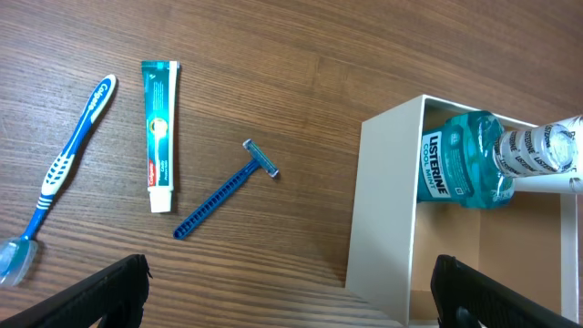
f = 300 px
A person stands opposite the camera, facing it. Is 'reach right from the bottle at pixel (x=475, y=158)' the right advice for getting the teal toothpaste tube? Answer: yes
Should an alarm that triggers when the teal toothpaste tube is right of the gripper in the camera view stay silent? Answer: yes
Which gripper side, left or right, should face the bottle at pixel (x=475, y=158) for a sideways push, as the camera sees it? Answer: right
